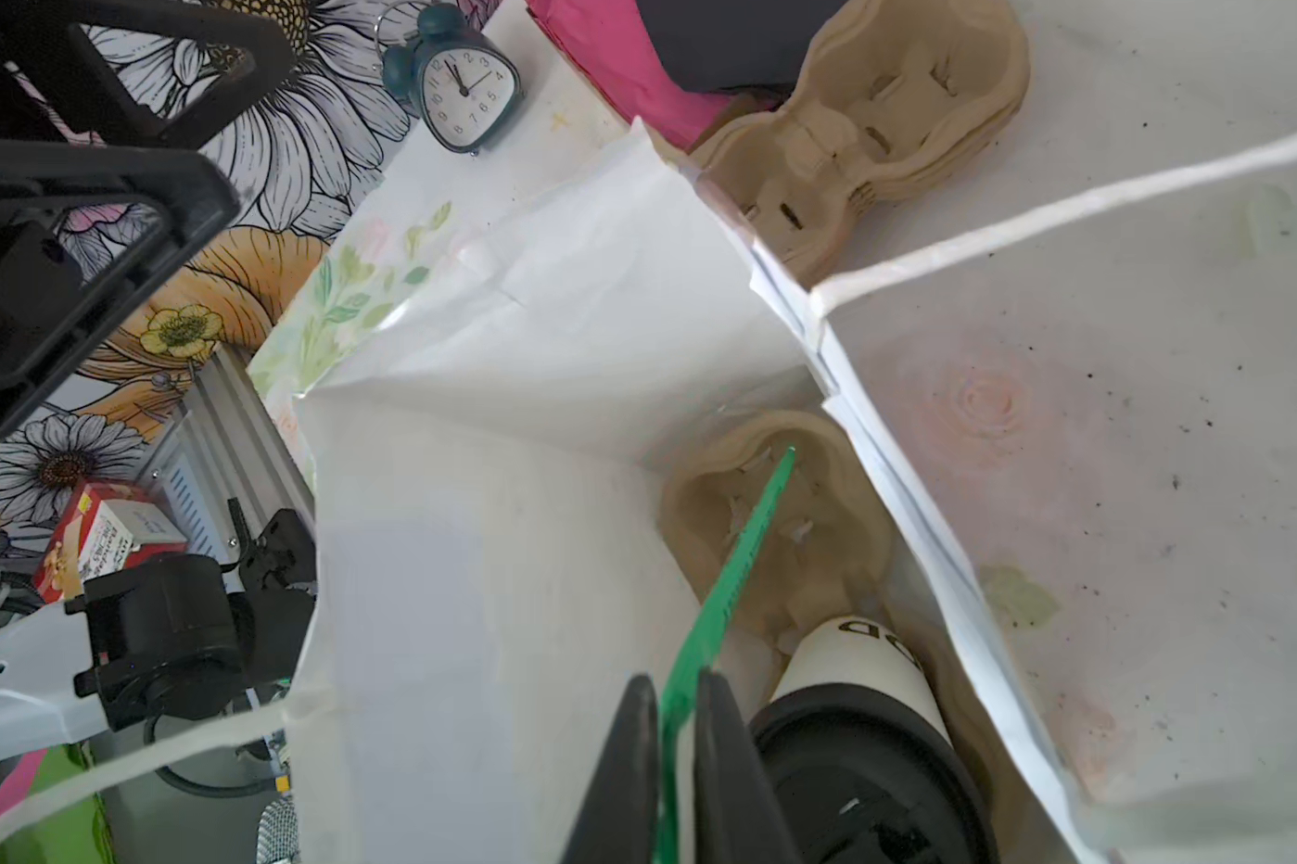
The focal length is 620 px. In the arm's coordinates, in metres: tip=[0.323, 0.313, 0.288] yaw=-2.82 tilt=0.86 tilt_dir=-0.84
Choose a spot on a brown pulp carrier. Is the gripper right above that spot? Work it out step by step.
Brown pulp carrier: pixel (825, 528)
Spot straight below the gripper: (882, 597)
Gap right in the picture ≈ -0.024 m
Gap up in the picture ≈ 0.033 m
Picture right, in the arm's axes = (cos(yaw), sin(yaw)) = (cos(-2.82), sin(-2.82)) = (-0.949, -0.316)
Picture up, in the arm's axes = (-sin(yaw), cos(yaw)) = (0.316, -0.949)
Move = gap right · picture right + gap up · picture up = -0.024 · (-0.949, -0.316) + 0.033 · (0.316, -0.949) = (0.033, -0.024) m
Goal = tip + move = (0.323, 0.313) + (0.033, -0.024) = (0.356, 0.289) m
Length of the move = √(0.033² + (-0.024)²) = 0.041 m
Lined up (within 0.02 m)? 0.041 ≥ 0.02, so no
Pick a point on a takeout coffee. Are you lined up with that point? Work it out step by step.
Takeout coffee: pixel (851, 659)
Spot straight below the gripper: (882, 597)
Gap right in the picture ≈ -0.001 m
Gap up in the picture ≈ -0.015 m
Picture right, in the arm's axes = (cos(yaw), sin(yaw)) = (cos(-2.82), sin(-2.82)) = (-0.949, -0.316)
Picture up, in the arm's axes = (-sin(yaw), cos(yaw)) = (0.316, -0.949)
Move = gap right · picture right + gap up · picture up = -0.001 · (-0.949, -0.316) + (-0.015) · (0.316, -0.949) = (-0.004, 0.015) m
Goal = tip + move = (0.323, 0.313) + (-0.004, 0.015) = (0.319, 0.328) m
Length of the move = √((-0.004)² + 0.015²) = 0.016 m
Lined up (within 0.02 m)? 0.016 < 0.02, so yes
